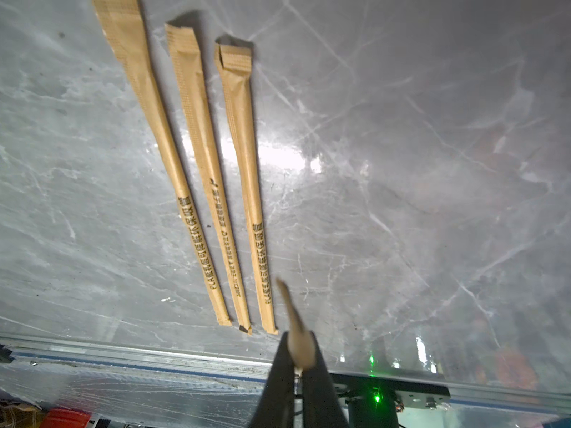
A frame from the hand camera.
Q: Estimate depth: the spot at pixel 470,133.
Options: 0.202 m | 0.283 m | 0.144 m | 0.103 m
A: 0.103 m
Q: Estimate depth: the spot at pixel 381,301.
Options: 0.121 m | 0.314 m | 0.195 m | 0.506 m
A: 0.195 m
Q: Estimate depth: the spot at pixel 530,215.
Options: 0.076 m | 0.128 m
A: 0.128 m
